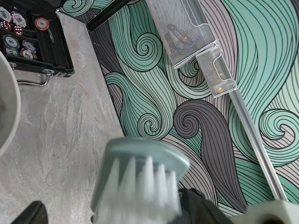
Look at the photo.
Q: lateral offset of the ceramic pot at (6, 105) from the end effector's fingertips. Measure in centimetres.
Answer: 15.6 centimetres to the left
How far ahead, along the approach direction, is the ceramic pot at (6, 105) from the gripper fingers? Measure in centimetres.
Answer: 16.5 centimetres
